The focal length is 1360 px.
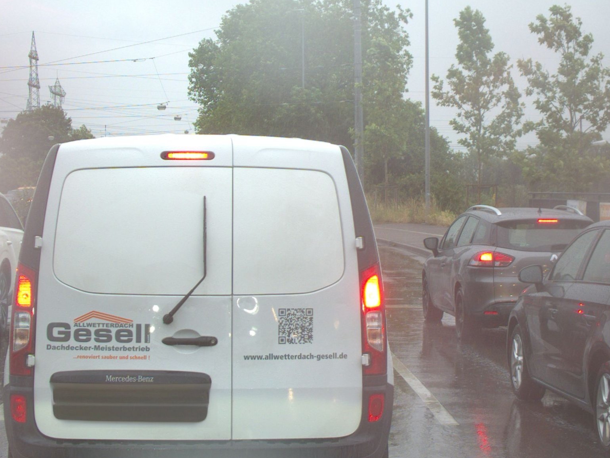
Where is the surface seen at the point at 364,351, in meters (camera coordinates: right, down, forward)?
(0.26, 0.52, 5.84)

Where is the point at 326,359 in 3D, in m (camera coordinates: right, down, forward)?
(0.09, 0.55, 5.78)

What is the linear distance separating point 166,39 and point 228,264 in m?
0.98

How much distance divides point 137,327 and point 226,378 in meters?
0.44

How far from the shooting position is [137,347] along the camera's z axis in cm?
574

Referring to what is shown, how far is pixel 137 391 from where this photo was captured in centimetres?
577

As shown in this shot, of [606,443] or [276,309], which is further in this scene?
[606,443]

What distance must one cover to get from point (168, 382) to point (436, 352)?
1.15 m

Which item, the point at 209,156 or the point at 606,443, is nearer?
the point at 209,156

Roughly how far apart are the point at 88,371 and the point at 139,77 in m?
1.26

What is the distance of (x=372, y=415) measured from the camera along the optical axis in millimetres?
5615

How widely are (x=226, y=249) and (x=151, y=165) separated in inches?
19.0

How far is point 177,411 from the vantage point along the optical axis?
570 cm

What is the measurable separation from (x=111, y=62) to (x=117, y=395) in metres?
1.41

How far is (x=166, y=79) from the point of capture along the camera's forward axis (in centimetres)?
574

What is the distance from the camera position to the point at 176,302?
5747 millimetres

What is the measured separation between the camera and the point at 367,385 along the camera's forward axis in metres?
5.78

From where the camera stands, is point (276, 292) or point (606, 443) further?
point (606, 443)

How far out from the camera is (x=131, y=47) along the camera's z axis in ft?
18.8

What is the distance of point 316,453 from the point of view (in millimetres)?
5751

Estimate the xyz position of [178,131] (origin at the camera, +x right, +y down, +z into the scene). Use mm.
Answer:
(-541, -413, 5786)
